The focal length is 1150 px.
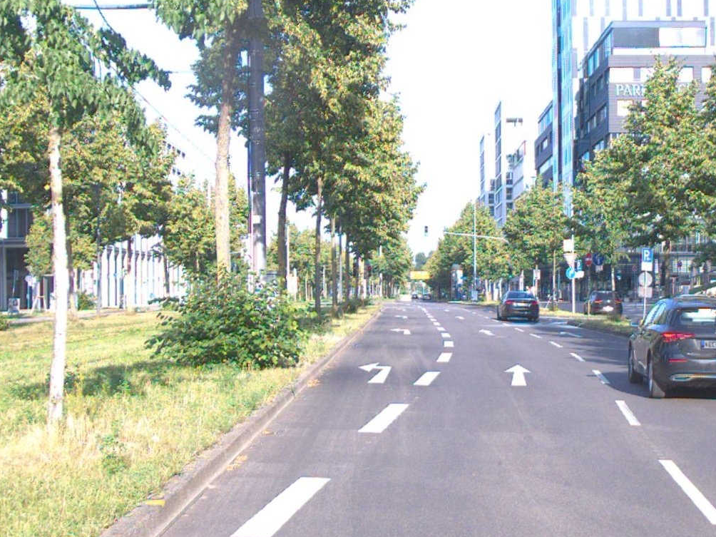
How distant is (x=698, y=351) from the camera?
51.7ft

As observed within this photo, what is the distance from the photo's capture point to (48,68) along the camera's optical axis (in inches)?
351

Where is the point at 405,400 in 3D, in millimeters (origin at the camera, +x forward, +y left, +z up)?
(16089, -662, -1762)

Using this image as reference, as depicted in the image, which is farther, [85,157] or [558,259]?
[558,259]

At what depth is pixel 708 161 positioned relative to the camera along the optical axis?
1100 inches

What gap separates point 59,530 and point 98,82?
4005 mm

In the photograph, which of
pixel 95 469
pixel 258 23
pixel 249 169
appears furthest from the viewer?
pixel 249 169

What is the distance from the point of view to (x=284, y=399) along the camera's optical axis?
15.0m

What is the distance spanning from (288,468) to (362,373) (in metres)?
10.9

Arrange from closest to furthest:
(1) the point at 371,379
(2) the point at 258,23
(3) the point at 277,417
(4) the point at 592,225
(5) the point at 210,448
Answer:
(5) the point at 210,448 < (3) the point at 277,417 < (1) the point at 371,379 < (2) the point at 258,23 < (4) the point at 592,225

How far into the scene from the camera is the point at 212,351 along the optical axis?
18.8 metres

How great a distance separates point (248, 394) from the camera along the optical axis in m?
13.4

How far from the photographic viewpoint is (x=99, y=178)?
163ft

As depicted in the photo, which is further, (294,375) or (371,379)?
(371,379)

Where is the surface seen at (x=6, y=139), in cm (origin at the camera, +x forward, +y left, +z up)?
(3862, 1146, 401)

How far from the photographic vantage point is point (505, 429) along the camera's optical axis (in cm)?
1306

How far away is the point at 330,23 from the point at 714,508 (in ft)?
46.2

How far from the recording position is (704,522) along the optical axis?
7823mm

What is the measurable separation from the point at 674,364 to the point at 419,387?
427 centimetres

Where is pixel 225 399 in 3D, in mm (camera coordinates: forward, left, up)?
(13778, 1562, -1478)

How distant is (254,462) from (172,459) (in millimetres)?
1351

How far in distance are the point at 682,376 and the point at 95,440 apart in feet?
29.8

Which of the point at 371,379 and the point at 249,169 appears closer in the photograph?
the point at 371,379
